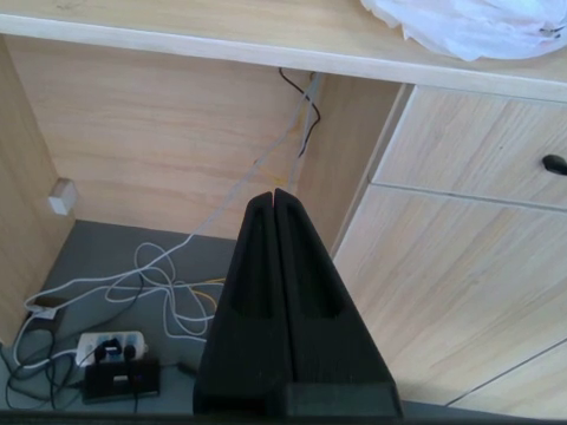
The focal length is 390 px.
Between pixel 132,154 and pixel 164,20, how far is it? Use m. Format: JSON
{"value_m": 0.782}
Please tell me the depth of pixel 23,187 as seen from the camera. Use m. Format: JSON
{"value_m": 0.981}
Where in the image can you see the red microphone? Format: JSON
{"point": null}
